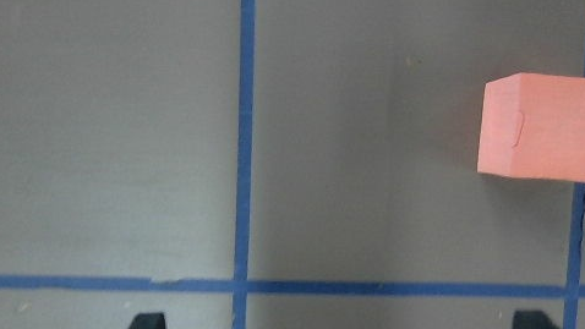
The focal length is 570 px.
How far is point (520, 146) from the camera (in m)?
0.344
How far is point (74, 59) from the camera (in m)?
0.391
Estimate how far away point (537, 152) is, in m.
0.344
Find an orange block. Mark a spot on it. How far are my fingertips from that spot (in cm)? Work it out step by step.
Where the fingertips would meet: at (337, 328), depth ≈ 15.9 cm
Orange block: at (546, 124), depth ≈ 34.3 cm
Forward = object depth − fingertip depth = 34.3 − 15.9 = 18.4 cm
Right of the fingertips ≈ 13.8 cm
Down from the fingertips ≈ -7.8 cm
Straight-line distance = √(forward² + right² + down²) = √(18.4² + 13.8² + (-7.8)²) = 24.3 cm
